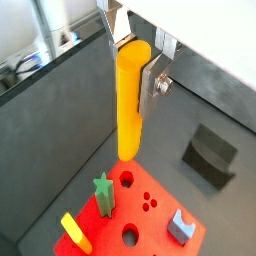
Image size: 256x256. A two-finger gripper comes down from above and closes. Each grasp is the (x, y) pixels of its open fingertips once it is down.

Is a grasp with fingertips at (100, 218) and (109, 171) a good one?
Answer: Yes

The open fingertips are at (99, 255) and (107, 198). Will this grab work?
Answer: No

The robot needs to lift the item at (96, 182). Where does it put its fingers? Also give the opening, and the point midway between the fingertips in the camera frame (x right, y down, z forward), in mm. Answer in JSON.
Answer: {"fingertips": [[90, 198], [118, 187]], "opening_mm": 56, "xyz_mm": [-38, 92, 300]}

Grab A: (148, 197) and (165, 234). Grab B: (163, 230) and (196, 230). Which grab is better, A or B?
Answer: B

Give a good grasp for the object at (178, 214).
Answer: [[173, 240], [183, 220]]

